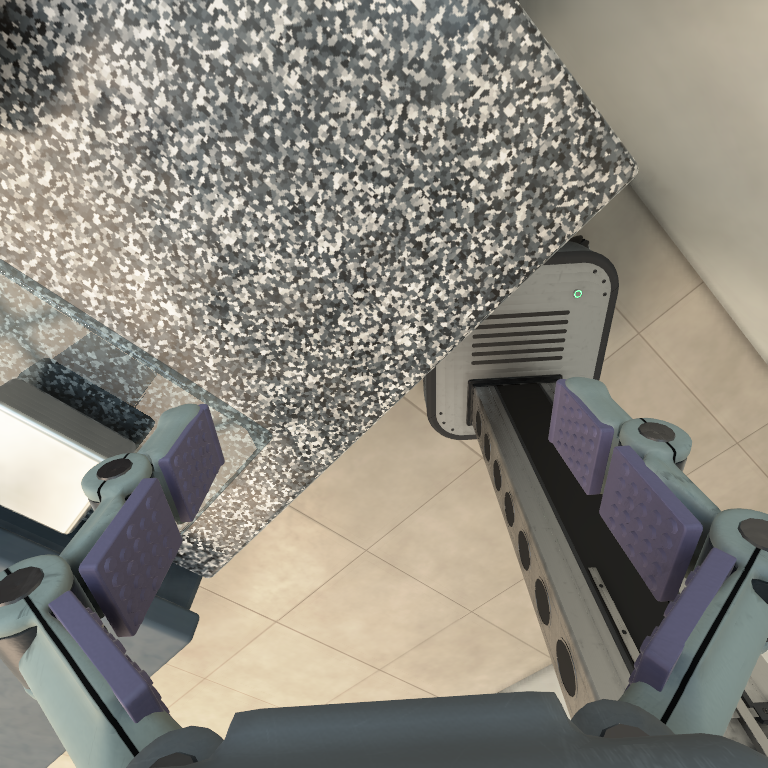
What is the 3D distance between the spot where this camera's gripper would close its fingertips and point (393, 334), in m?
0.299

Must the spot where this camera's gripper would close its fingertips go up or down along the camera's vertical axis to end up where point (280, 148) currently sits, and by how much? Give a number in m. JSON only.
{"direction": "up", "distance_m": 0.201}

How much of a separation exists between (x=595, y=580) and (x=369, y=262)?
0.496 meters

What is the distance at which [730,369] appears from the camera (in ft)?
4.308

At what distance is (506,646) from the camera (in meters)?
2.019

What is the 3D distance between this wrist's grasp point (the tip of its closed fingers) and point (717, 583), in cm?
9.0

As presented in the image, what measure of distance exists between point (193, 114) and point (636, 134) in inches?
33.08

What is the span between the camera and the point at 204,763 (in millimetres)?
45

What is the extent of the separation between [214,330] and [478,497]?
1315 mm

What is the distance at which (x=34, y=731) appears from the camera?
66.3 cm

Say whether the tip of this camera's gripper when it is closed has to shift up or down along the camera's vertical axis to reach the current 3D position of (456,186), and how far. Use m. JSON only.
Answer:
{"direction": "up", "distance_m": 0.177}

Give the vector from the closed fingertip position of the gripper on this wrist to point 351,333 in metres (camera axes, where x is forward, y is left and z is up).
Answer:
(0.291, 0.032, 0.061)

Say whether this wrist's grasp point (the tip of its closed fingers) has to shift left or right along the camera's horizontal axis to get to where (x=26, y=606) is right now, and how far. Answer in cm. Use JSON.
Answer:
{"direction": "left", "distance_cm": 6.1}

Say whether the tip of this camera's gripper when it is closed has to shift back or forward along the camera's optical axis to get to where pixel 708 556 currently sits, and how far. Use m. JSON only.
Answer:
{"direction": "back", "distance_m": 0.064}

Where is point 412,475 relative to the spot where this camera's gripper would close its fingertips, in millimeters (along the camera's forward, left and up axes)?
(1358, -98, -303)

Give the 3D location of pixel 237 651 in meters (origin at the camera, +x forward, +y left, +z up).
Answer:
(2.001, 0.672, -1.227)

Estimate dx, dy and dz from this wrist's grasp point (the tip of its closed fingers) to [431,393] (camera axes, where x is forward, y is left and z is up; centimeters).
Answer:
(90.8, -11.4, -1.1)

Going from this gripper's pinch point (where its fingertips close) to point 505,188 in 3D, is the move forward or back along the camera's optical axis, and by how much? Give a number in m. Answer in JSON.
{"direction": "forward", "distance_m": 0.228}

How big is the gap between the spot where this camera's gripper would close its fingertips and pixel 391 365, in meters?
0.311

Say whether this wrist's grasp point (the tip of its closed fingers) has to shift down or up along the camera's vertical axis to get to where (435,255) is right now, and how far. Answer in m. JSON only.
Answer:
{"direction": "up", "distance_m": 0.128}
